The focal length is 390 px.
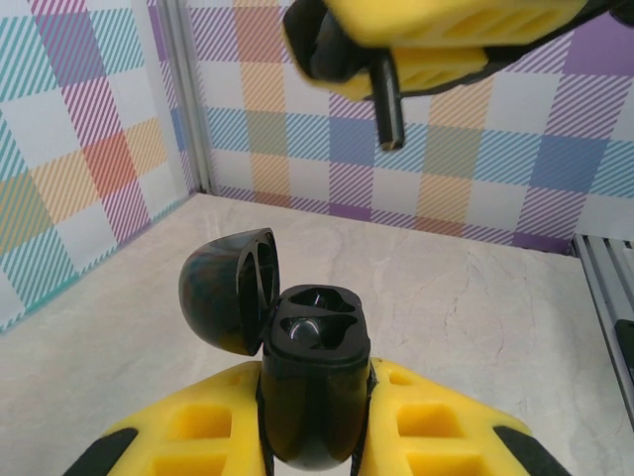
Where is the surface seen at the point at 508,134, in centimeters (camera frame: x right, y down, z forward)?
(31.5, -16.8, 61.7)

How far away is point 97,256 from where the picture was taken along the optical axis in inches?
25.75

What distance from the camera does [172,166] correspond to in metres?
0.797

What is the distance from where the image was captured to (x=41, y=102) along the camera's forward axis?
20.70 inches

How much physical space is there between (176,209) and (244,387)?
2.443 ft

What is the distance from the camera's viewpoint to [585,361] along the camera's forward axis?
0.434 m

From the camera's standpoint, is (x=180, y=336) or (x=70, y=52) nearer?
(x=180, y=336)

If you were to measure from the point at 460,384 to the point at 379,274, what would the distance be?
0.667 ft

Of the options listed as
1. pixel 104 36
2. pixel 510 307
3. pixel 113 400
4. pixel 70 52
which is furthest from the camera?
pixel 104 36

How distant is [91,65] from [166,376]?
18.81 inches

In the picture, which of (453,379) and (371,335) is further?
(371,335)

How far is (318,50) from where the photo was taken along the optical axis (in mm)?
82

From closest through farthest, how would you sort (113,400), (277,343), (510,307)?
(277,343) → (113,400) → (510,307)

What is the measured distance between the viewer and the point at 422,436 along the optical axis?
0.219ft

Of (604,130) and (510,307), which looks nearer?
(510,307)

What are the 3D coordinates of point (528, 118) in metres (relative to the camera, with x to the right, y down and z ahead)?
(0.335, -0.186, 0.595)

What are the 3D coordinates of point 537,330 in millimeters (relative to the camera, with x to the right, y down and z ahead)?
(279, 113, 475)

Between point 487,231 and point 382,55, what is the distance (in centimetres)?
70.4

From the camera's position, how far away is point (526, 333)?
0.473 m

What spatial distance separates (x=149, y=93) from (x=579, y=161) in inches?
28.92

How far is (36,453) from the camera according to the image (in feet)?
1.199

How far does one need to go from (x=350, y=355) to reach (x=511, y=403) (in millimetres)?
412

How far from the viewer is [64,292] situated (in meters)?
0.564
